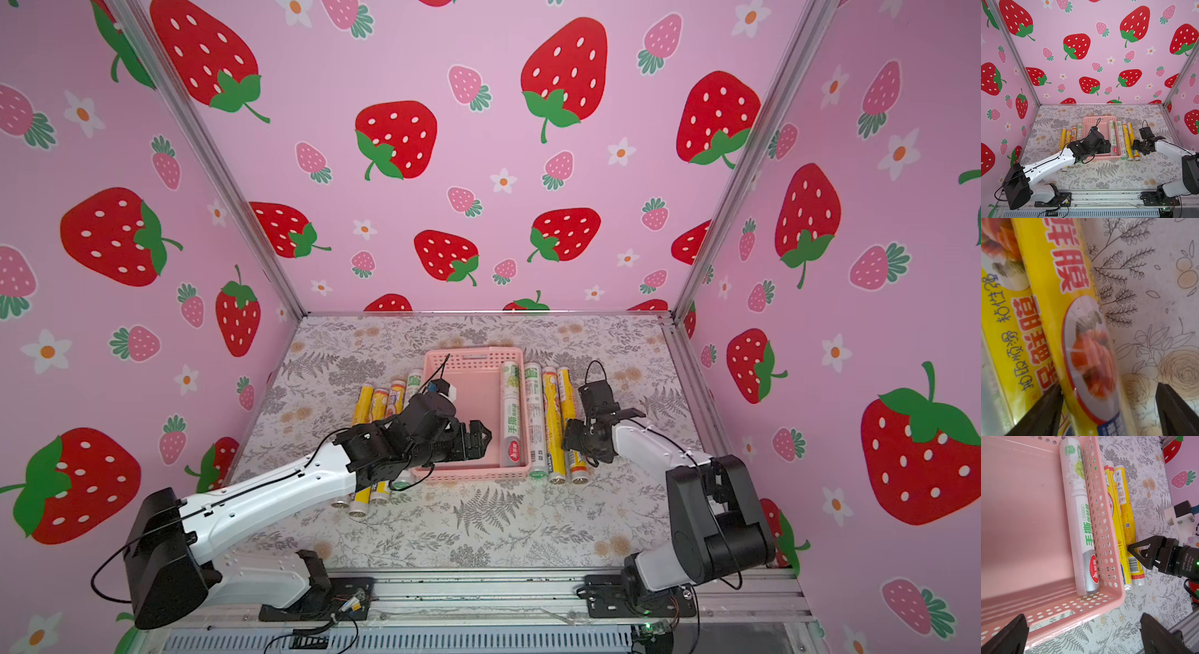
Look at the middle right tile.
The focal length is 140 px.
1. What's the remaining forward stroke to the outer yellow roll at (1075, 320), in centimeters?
0.6 cm.
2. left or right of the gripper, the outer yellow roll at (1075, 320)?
Left.
